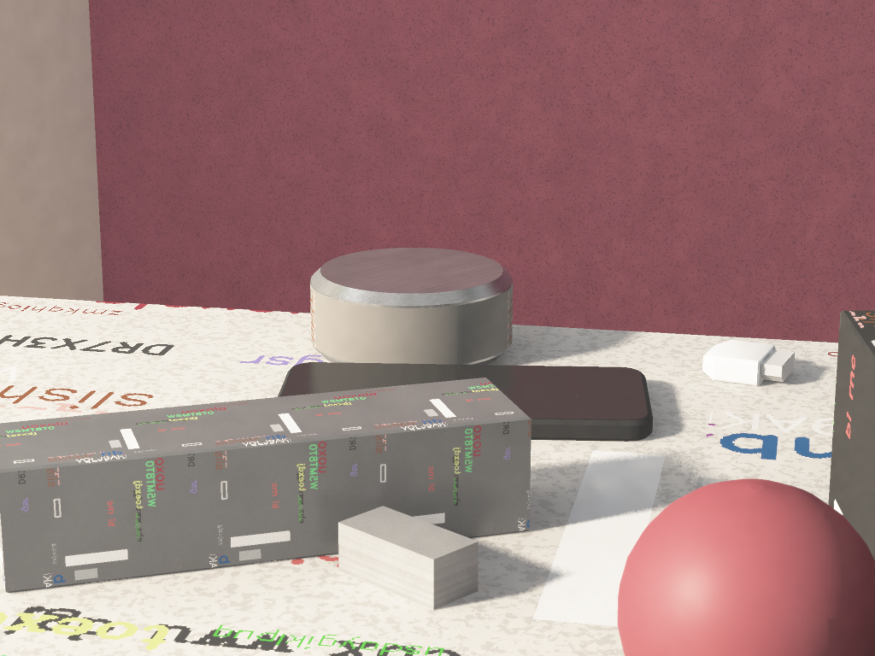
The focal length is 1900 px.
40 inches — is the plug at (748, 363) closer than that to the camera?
Yes
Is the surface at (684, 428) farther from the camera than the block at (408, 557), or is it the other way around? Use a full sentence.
Comparing the surface at (684, 428) with the block at (408, 557), the object at greater depth is the surface at (684, 428).
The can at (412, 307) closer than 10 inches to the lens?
No
